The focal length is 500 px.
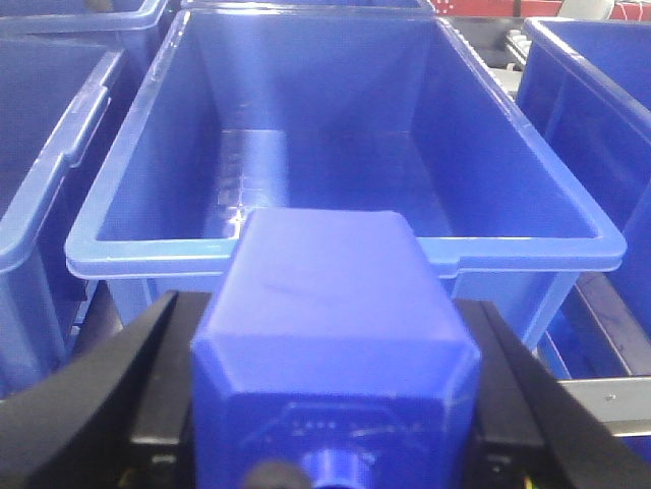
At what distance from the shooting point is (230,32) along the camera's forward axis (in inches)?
26.28

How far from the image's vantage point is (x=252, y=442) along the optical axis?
67mm

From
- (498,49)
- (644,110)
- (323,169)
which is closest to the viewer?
(644,110)

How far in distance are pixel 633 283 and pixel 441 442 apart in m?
0.50

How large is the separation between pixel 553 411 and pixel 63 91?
0.62 metres

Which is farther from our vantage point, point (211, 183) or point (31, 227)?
point (211, 183)

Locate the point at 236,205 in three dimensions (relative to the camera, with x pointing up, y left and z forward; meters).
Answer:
(0.021, 0.094, 0.614)

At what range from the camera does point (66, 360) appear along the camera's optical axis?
41.8 centimetres

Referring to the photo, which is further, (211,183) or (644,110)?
(211,183)

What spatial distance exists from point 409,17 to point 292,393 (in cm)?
69.2

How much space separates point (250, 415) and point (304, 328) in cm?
1.5

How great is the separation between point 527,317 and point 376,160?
1.247ft

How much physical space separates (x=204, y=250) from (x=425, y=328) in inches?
9.58

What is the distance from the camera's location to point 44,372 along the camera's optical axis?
0.39 m

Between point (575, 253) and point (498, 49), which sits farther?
point (498, 49)

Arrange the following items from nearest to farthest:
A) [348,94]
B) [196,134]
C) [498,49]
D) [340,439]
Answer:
1. [340,439]
2. [196,134]
3. [348,94]
4. [498,49]

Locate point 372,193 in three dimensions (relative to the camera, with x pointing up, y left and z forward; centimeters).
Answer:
(3.8, -7.6, 64.4)

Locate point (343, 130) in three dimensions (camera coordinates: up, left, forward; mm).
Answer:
(139, -45, 760)

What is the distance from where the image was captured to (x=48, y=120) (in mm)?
594

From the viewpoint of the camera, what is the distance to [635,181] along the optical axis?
18.93 inches

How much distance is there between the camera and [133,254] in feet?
0.98

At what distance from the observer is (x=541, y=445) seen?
2.83 inches

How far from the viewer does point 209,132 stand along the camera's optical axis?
692 mm
